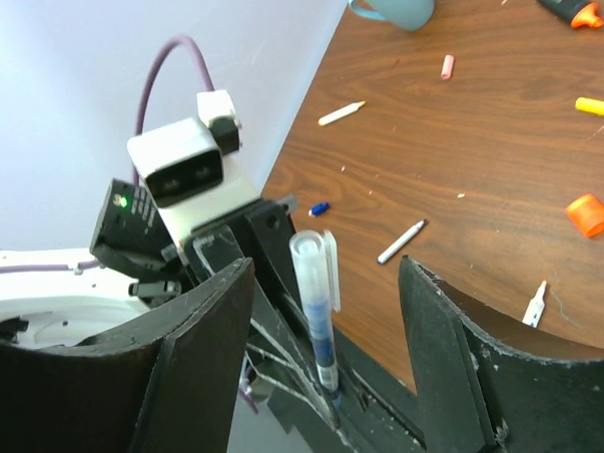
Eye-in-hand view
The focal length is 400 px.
toward the blue pen @ (315, 257), the camera-relative depth direction for the white pen @ (413, 232): closer
To come in line with the gripper, the yellow cap @ (593, 106) has to travel across the image to the left.
Horizontal move in the image needed to bring the white pen @ (413, 232) to the blue pen @ (315, 257): left.
